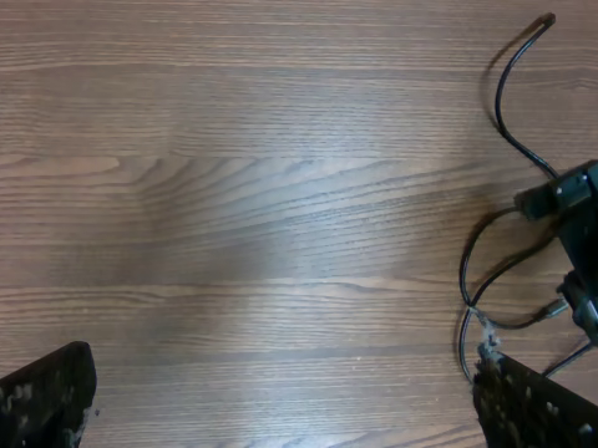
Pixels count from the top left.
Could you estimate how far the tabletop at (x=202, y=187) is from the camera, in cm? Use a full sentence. The camera sees the tabletop at (x=202, y=187) at a depth of 39 centimeters.
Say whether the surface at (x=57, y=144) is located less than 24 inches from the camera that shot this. yes
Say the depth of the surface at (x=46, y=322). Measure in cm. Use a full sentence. The depth of the surface at (x=46, y=322) is 38 centimeters.
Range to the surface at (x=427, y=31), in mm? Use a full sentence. The surface at (x=427, y=31) lies at roughly 421 millimeters from the camera.
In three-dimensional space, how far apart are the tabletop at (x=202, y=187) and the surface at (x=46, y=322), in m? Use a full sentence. In the real scene, the tabletop at (x=202, y=187) and the surface at (x=46, y=322) are separated by 0.20 meters, point to point.
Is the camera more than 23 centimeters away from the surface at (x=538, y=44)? yes
